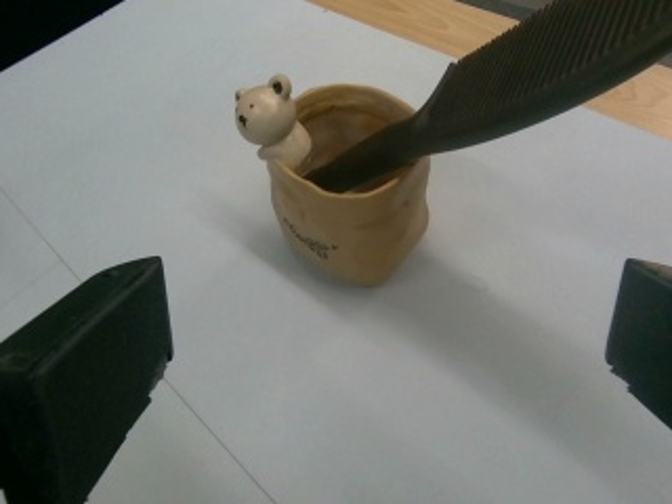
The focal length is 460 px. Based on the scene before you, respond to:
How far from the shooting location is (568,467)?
19.0cm

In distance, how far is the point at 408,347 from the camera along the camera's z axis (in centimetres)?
22.9

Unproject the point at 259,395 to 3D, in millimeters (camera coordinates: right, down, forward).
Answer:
(-38, 71, 226)

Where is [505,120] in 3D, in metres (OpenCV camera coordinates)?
(0.048, -0.037, 0.129)

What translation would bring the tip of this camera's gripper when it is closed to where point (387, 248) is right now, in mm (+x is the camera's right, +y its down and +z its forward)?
(14, -8, 111)

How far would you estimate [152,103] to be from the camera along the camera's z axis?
36.8 centimetres

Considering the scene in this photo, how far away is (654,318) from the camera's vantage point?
7.9cm

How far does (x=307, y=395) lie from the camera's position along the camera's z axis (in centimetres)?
22.3

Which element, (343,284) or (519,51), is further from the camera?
(343,284)

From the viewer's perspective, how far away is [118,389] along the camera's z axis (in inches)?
2.92

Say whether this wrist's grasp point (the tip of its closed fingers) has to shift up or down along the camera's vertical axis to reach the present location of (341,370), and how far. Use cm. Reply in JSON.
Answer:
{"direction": "down", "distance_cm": 5.3}

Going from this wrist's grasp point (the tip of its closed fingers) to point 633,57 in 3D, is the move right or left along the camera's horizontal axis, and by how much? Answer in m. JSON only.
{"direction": "right", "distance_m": 0.055}

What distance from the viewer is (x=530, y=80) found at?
12.4 centimetres

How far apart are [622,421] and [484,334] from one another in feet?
0.225

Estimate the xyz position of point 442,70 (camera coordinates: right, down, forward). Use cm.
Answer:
(8.0, -13.7, 34.1)

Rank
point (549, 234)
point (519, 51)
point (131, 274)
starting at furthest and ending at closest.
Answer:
point (549, 234), point (519, 51), point (131, 274)

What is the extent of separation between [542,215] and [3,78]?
1.538ft

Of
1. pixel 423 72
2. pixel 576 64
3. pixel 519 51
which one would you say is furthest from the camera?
pixel 423 72

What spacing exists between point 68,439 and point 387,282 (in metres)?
0.198

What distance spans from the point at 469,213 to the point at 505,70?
5.28 inches

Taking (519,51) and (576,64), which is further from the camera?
(519,51)

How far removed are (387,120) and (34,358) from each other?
19.7 cm

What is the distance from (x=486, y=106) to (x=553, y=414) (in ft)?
0.473

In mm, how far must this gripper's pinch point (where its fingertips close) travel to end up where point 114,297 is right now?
60

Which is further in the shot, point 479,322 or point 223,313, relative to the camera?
point 223,313

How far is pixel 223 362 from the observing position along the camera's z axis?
238 millimetres

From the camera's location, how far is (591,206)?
25.8cm
